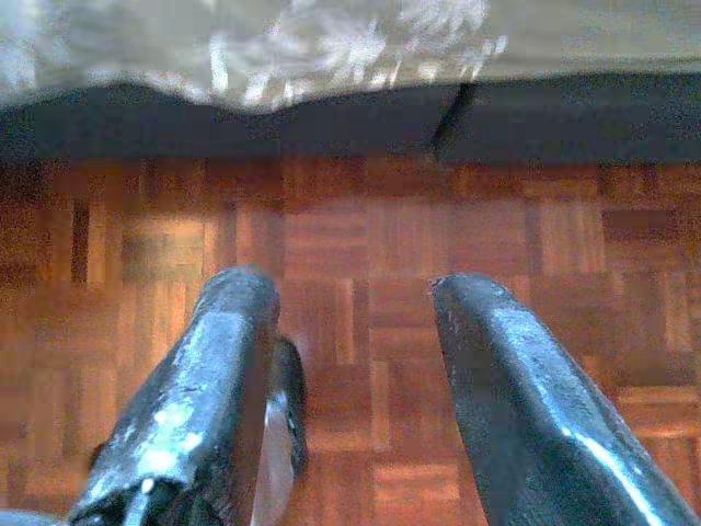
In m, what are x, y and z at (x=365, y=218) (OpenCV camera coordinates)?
(0.024, -0.063, 0.708)

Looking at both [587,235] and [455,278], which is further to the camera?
[587,235]

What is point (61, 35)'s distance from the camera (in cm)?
37.7

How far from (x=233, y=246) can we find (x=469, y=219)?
37.8 cm

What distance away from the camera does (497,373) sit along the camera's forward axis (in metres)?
0.069

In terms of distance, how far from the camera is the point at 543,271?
705 mm

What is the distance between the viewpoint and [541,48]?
426mm

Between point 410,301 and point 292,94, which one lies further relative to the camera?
point 410,301

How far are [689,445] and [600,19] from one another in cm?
64.9

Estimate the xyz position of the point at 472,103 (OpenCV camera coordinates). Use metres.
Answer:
(0.133, -0.168, 0.479)

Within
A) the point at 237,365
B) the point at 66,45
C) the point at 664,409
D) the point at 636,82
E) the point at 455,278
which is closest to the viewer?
the point at 237,365

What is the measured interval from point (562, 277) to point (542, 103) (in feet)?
1.084

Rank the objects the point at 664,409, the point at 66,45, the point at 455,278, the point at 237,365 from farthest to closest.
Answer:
1. the point at 664,409
2. the point at 66,45
3. the point at 455,278
4. the point at 237,365

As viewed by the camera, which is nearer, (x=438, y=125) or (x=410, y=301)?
(x=438, y=125)

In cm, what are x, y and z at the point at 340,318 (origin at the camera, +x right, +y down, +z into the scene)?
(-1.6, 9.3, 68.9)

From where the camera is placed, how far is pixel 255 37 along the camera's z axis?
0.383 metres

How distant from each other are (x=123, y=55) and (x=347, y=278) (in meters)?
0.419

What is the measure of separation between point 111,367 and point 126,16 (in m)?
0.514

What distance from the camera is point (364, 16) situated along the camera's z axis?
379mm

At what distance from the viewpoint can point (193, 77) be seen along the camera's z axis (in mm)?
411

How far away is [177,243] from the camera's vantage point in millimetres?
698

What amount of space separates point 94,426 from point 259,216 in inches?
15.75

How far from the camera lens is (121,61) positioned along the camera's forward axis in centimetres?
41.3
